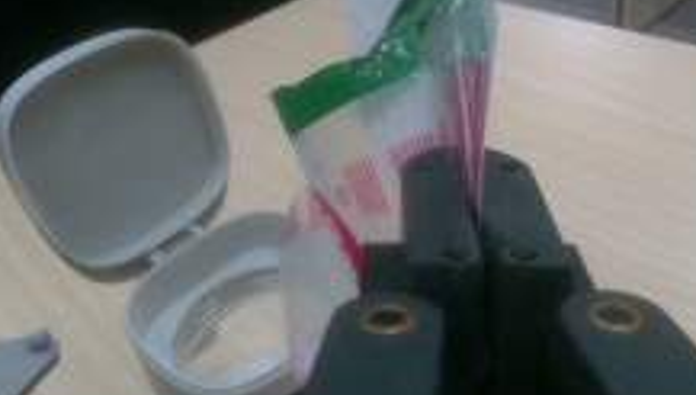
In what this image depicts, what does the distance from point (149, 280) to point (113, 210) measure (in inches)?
1.11

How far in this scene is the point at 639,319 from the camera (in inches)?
2.69

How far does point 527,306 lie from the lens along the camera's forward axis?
3.06 inches

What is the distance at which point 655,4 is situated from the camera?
1865 mm

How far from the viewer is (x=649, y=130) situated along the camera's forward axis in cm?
44.0

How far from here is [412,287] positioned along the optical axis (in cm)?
7.9

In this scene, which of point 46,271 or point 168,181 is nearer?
point 168,181

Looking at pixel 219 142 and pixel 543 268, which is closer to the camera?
pixel 543 268

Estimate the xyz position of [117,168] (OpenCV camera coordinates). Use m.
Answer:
(-0.079, -0.010, 0.246)

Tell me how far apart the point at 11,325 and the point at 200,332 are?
187mm

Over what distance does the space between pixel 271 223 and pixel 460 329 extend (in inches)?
7.52

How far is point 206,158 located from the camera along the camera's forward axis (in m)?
0.272

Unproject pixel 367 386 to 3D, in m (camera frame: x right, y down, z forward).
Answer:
(0.002, 0.016, 0.061)

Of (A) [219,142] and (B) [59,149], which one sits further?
(A) [219,142]

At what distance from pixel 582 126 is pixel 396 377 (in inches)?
16.85

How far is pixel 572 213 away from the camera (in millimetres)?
391

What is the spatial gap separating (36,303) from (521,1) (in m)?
2.011

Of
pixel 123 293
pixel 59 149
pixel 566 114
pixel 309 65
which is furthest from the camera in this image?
pixel 309 65

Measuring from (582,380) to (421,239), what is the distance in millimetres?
26

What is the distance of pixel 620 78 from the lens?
49.5 centimetres

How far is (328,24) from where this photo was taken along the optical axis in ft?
2.161

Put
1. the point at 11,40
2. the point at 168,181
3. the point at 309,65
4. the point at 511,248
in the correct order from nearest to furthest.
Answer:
the point at 511,248 → the point at 168,181 → the point at 309,65 → the point at 11,40

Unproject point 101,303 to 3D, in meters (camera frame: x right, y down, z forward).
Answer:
(-0.137, 0.058, 0.402)
